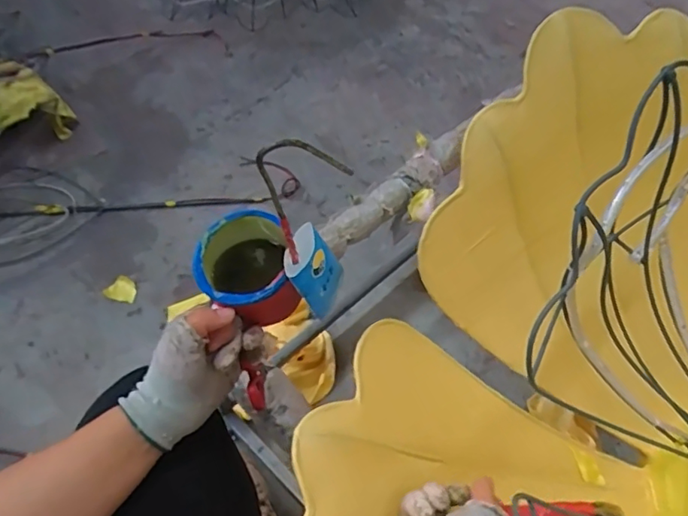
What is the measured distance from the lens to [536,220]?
550 millimetres

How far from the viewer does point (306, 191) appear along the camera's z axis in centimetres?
123.4

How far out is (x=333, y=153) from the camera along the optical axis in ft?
4.31

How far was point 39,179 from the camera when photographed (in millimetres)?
1171

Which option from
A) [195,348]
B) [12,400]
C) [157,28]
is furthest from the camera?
[157,28]

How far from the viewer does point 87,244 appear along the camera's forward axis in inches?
43.55

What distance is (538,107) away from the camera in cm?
51.6

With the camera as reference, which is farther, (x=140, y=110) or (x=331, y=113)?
(x=331, y=113)

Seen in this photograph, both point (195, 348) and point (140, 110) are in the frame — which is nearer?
point (195, 348)

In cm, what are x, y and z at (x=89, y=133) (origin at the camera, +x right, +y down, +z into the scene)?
(-56.6, -27.6, 122.3)

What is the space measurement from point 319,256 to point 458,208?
13.8cm

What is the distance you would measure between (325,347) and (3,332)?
0.59 metres

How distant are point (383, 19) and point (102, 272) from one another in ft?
3.24

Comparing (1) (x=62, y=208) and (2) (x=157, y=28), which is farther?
(2) (x=157, y=28)

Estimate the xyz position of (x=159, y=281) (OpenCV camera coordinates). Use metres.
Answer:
(-0.365, 0.047, 1.089)

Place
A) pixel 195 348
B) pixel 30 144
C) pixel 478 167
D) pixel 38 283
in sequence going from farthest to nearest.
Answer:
pixel 30 144 → pixel 38 283 → pixel 478 167 → pixel 195 348

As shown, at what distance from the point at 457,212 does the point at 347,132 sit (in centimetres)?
87.4

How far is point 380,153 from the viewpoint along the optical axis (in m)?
1.36

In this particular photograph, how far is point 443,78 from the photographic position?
152.1 cm

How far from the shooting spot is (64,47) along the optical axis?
48.36 inches

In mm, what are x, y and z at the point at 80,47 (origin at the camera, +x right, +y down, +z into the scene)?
(-595, -475, 1243)

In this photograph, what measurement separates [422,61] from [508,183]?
1130 mm

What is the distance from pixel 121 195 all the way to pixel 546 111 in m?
0.94
